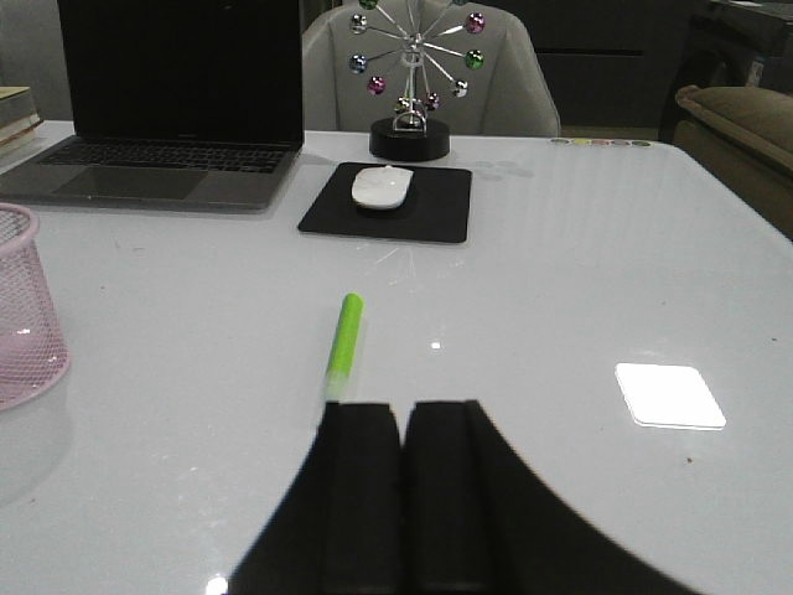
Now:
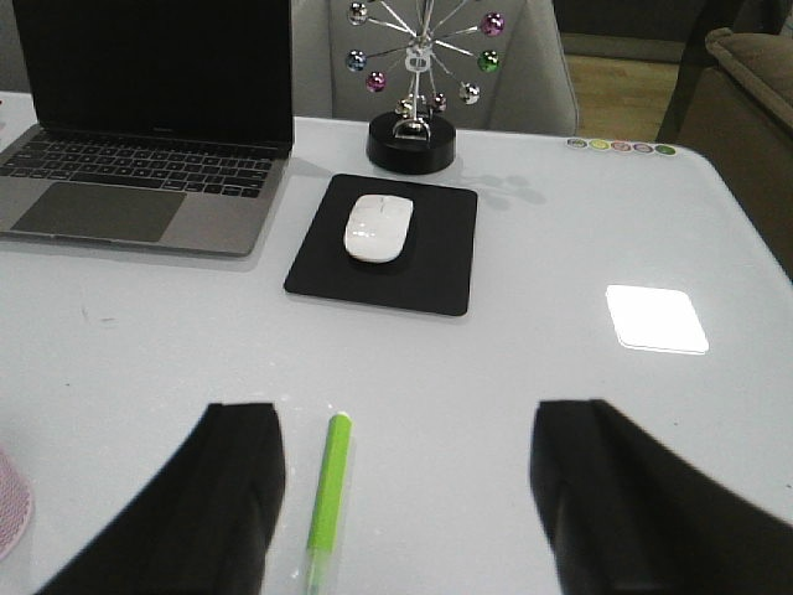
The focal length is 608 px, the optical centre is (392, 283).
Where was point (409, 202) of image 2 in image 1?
[409, 171]
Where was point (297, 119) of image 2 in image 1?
[307, 131]
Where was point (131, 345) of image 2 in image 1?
[160, 264]
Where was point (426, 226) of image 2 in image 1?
[425, 190]
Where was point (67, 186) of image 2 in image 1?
[102, 168]
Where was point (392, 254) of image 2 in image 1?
[395, 201]
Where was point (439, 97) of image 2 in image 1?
[432, 96]
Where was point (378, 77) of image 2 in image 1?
[378, 81]
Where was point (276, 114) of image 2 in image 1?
[289, 121]
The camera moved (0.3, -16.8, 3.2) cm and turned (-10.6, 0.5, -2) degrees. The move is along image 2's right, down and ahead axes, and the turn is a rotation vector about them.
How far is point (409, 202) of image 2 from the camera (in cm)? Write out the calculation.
Same point in image 1: (409, 171)
Lens distortion: small
Corrected for the turn = (409, 171) rotated by (10.6, -0.5, 2) degrees = (411, 50)
Disparity in y = 50 - 202 = -152 px
Pixels from centre = 50 - 283 = -233 px
Depth = (focal length * move down - pixels from centre * move ahead) / disparity = (608 * (-16.8) - (-233) * 3.2) / (-152) = (-10214.4 - (-745.6)) / (-152) = -9468.8 / (-152) = 62.3 cm
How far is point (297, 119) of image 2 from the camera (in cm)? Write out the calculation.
Same point in image 1: (307, 131)
Lens distortion: small
Corrected for the turn = (307, 131) rotated by (10.6, -0.5, 2) degrees = (303, 1)
Disparity in y = 1 - 119 = -118 px
Pixels from centre = 1 - 283 = -282 px
Depth = (focal length * move down - pixels from centre * move ahead) / disparity = (608 * (-16.8) - (-282) * 3.2) / (-118) = (-10214.4 - (-902.4)) / (-118) = -9312 / (-118) = 78.9 cm
